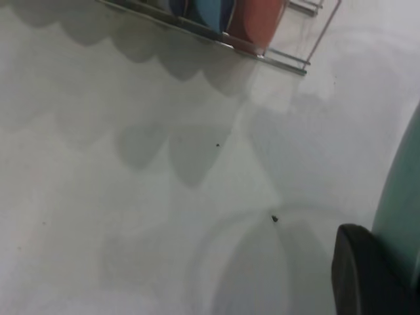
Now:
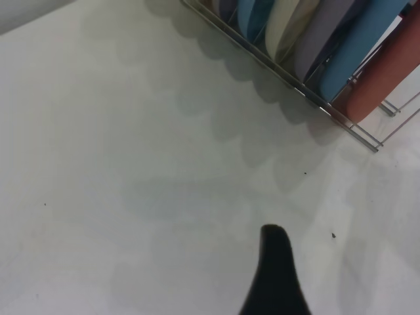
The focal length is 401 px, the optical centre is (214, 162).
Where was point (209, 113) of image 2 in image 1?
[52, 112]
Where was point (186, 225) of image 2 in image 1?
[51, 306]
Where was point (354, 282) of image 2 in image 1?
[316, 272]
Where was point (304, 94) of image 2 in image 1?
[189, 31]
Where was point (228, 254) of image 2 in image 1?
out of view
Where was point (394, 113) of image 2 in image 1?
[315, 12]
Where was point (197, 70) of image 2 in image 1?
[21, 52]
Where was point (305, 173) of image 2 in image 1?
[217, 145]
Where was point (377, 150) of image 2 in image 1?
[305, 72]
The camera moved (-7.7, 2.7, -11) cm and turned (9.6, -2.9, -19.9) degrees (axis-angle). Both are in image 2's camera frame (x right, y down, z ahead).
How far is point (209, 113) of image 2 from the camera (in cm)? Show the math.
Same point in image 1: (52, 112)
Lens distortion: small
With the camera's turn undone = (52, 112) rotated by (-9.6, 2.9, 19.9) degrees = (92, 132)
Disparity in x = 92 - 209 = -117 px
Pixels from centre = 92 - 214 = -122 px
Depth = (focal length * move right - pixels from centre * move ahead) / disparity = (401 * (-7.7) - (-122) * (-11)) / (-117) = (-3087.7 - 1342) / (-117) = -4429.7 / (-117) = 37.9 cm
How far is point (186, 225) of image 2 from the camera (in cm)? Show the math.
Same point in image 1: (51, 306)
Lens distortion: small
With the camera's turn undone = (51, 306) rotated by (-9.6, 2.9, 19.9) degrees = (12, 316)
Disparity in x = 12 - 186 = -174 px
Pixels from centre = 12 - 214 = -202 px
Depth = (focal length * move right - pixels from centre * move ahead) / disparity = (401 * (-7.7) - (-202) * (-11)) / (-174) = (-3087.7 - 2222) / (-174) = -5309.7 / (-174) = 30.5 cm
